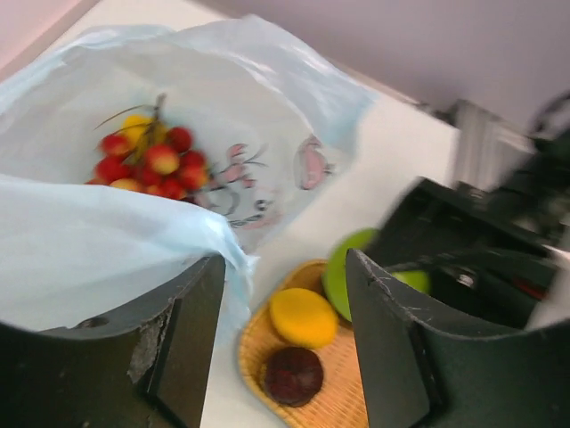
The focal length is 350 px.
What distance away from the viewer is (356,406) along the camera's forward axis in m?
0.428

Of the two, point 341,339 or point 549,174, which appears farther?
point 341,339

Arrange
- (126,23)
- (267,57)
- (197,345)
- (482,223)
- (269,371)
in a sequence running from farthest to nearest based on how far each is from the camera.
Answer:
(126,23) > (269,371) > (267,57) > (482,223) > (197,345)

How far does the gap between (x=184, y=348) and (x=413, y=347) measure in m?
0.058

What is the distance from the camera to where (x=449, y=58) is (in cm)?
66.2

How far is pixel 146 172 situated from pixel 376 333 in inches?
15.96

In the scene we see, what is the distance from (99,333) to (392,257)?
0.665 feet

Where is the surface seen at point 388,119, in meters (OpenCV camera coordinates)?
(0.191, -0.185, 0.659)

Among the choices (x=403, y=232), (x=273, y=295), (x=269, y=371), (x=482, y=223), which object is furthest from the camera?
(x=273, y=295)

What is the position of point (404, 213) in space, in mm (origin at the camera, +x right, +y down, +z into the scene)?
(84, -2, 252)

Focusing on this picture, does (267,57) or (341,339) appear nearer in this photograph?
(267,57)

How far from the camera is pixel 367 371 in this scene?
4.42 inches

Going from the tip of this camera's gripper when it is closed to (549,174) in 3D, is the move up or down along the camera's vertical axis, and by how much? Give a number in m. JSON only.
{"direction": "up", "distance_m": 0.050}

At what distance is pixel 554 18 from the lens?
55.3cm

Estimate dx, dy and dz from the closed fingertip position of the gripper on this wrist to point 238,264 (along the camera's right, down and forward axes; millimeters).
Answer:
(-20, 3, 2)

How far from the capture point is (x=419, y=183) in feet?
0.818

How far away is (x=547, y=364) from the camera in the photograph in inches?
1.55

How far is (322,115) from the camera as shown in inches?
11.74

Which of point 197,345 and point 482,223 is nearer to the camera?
point 197,345

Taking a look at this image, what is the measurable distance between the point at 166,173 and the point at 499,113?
677 mm

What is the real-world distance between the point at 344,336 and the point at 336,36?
577 mm

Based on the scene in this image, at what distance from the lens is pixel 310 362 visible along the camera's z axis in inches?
15.32

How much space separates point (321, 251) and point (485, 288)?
0.273m

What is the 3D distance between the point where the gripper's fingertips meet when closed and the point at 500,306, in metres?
0.196

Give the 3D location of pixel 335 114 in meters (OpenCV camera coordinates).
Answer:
(0.040, -0.087, 0.298)

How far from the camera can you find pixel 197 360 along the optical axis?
0.105m

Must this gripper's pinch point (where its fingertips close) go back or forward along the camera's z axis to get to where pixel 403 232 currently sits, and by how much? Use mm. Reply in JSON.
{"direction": "forward", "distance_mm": 95}
